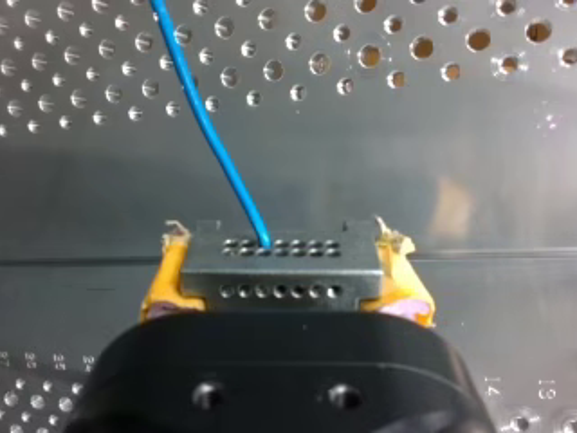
Along the viewing direction, how far away is the point at column 183, row 253?
12.3 centimeters

farther from camera: the dark multi-hole connector located at column 278, row 275 or the point at column 529, row 141?
the point at column 529, row 141

The point at column 249, row 125 is how far from the camera?
23.5 centimeters

Along the viewing direction, how far away is the point at column 278, row 141?
23.2 centimeters

What distance separates the point at column 42, row 114 from the dark multi-hole connector located at column 278, row 275?
20.9 centimeters

